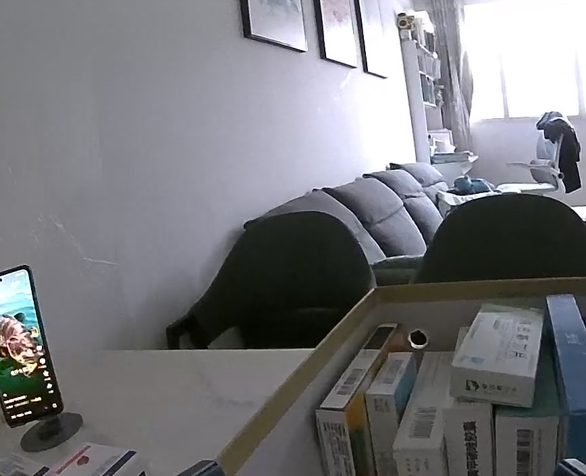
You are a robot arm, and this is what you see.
How far are the shallow cardboard box at (276, 417) and point (283, 85) from each other (mm)?
1703 mm.
Point (304, 244) from point (443, 341), distance (mm)?
856 mm.
Need depth of point (283, 85) from the camera. In mm, please.
1832 mm.
Tell me how far into the scene the shallow cardboard box at (276, 417) sits, measured from the camera. In mm, please.
267 mm.
how far away is point (540, 249) from the camera in this shot
In mm, please.
974 mm.
depth check: point (400, 13) vs point (134, 186), which is farther
Point (400, 13).
